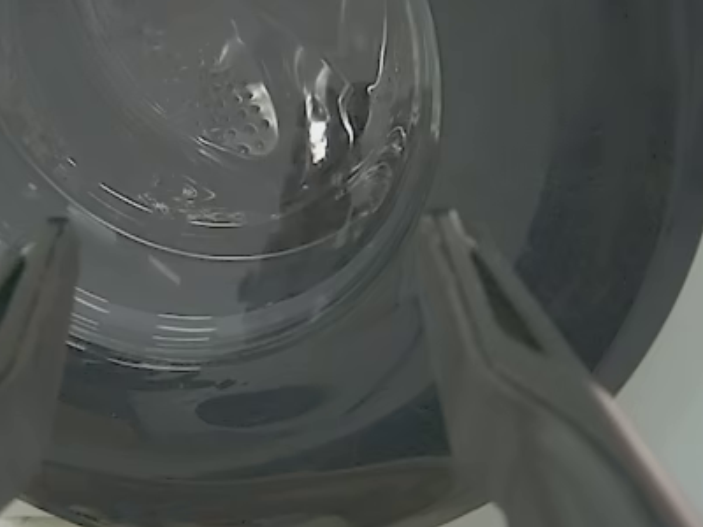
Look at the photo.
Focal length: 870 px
- which one is more distant the spot at (696, 317) or the spot at (136, 513)
Answer in a sentence.
- Between the spot at (696, 317) and the spot at (136, 513), the more distant from the lens is the spot at (136, 513).
- From this vantage point, how far off is the spot at (417, 496)? Answer in a sentence.
- Looking through the camera, the spot at (417, 496) is about 0.412m away.
- Tell me how far into the scene the spot at (85, 46) sits, measured from the camera. Answer in a sentence.
- Along the camera's viewing axis, the spot at (85, 46) is 0.418m out.
- Range to the spot at (464, 134)? Answer in a sentence.
- From the lens, the spot at (464, 134) is about 0.353m away.
- I'd like to know the distance between the spot at (417, 496) and the spot at (464, 134). Answer in a sentence.
- A straight line from the spot at (417, 496) to the spot at (464, 134) would be 0.165m long.
- Which object has the greater depth, the spot at (399, 167) or the spot at (195, 185)? Answer in a sentence.
- Of the spot at (399, 167) and the spot at (195, 185), the one with the larger depth is the spot at (195, 185).
- Based on this photo, what's the distance between the spot at (399, 167) and the spot at (195, 185)? Answer in a sentence.
- The 3D distance between the spot at (399, 167) and the spot at (195, 185) comes to 0.118m.
